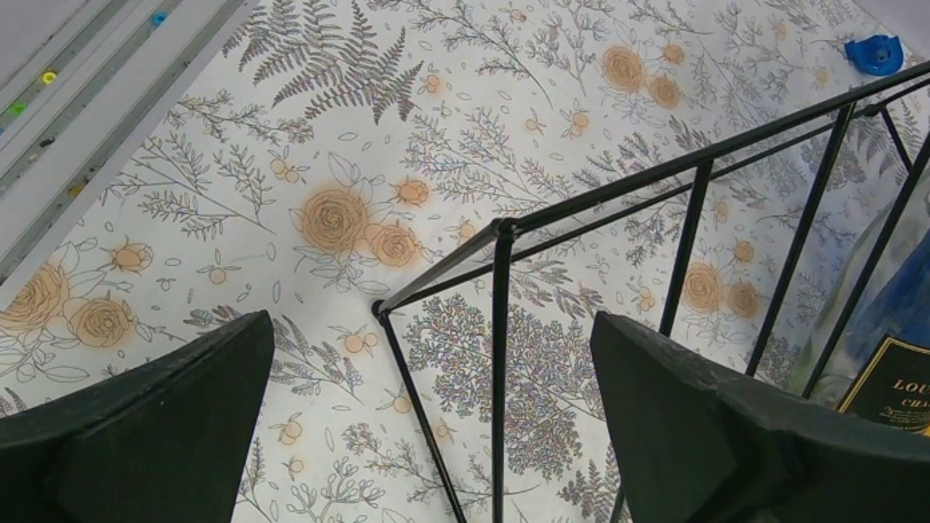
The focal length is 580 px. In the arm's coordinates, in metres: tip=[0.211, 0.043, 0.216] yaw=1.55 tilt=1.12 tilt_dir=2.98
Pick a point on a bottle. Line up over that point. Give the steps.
Bottle: at (926, 321)
Where the gripper would land: (331, 360)
Error right in the image ~ 0.317 m
Error up in the image ~ 0.023 m
Image right, in the arm's axes = (cos(yaw), sin(yaw)) = (cos(1.55), sin(1.55)) = (0.021, 1.000)
Image up, in the arm's axes = (-sin(yaw), cos(yaw)) = (-1.000, 0.021)
Move = error right * image right + error up * image up = 0.317 * (0.021, 1.000) + 0.023 * (-1.000, 0.021) = (-0.016, 0.317) m
Target = tip + move = (0.211, 0.043) + (-0.016, 0.317) = (0.195, 0.360) m
Distance to move = sqrt((-0.016)**2 + 0.317**2) = 0.317 m
Lined up before the move (within 0.02 m)? 0.317 >= 0.02, so no
